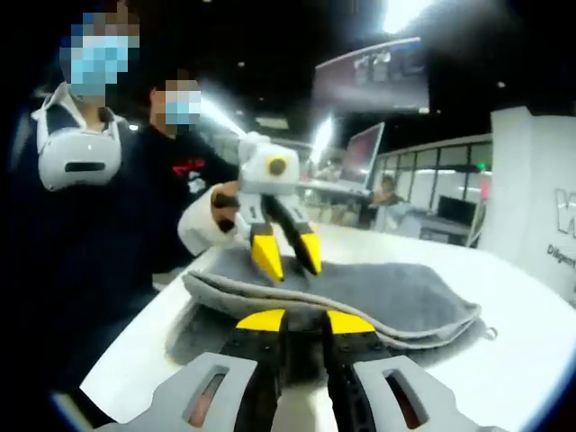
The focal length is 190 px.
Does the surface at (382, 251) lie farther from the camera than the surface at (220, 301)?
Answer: Yes.
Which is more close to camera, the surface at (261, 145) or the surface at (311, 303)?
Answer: The surface at (311, 303).
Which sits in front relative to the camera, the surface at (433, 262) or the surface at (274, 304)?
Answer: The surface at (274, 304).
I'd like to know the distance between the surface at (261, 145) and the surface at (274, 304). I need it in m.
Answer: 0.195 m.
